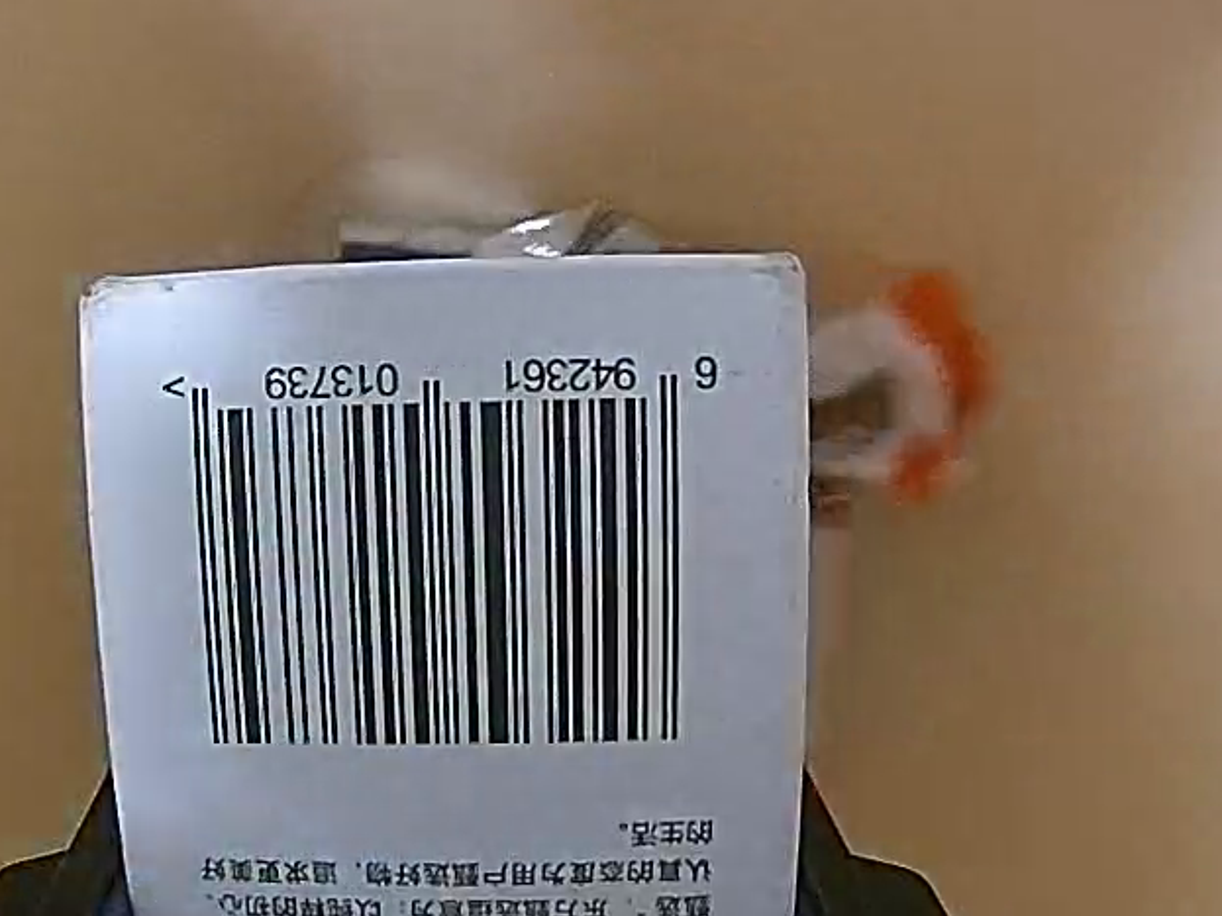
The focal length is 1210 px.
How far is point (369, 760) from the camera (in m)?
0.096
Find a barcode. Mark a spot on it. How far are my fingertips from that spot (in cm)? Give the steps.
Where the fingertips would meet: pixel (476, 789), depth ≈ 12.9 cm
Barcode: pixel (454, 663), depth ≈ 9.5 cm
Forward = object depth - fingertip depth = 9.5 - 12.9 = -3.4 cm
Right of the fingertips ≈ -0.2 cm
Down from the fingertips ≈ -2.0 cm
Total distance = √(forward² + right² + down²) = √((-3.4)² + (-0.2)² + (-2.0)²) = 3.9 cm
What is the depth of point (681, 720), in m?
0.094
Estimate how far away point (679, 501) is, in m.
0.094
